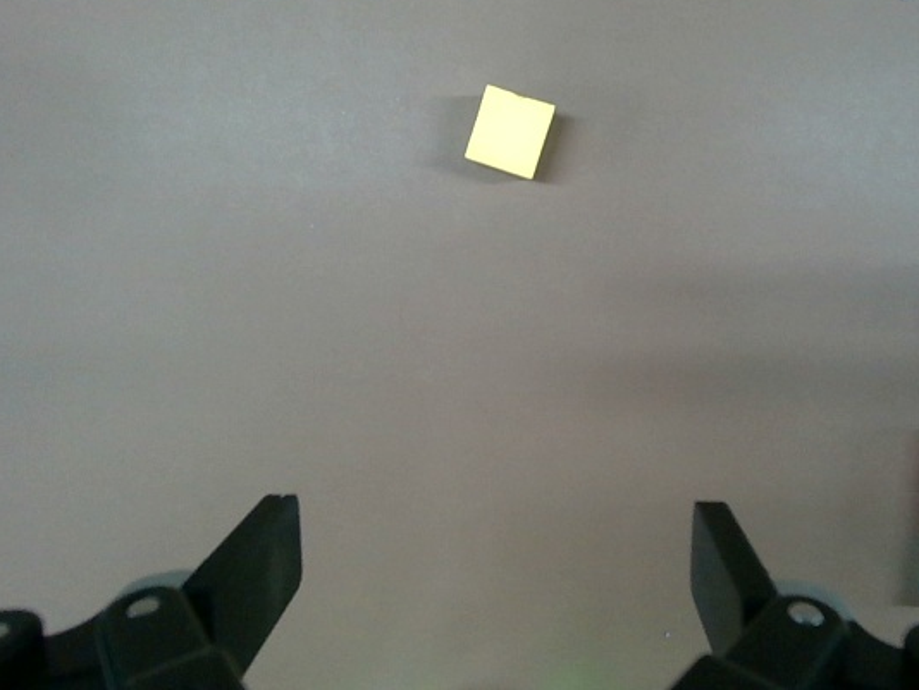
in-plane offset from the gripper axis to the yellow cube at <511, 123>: left 13 millimetres and up 161 millimetres
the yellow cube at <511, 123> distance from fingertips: 432 millimetres
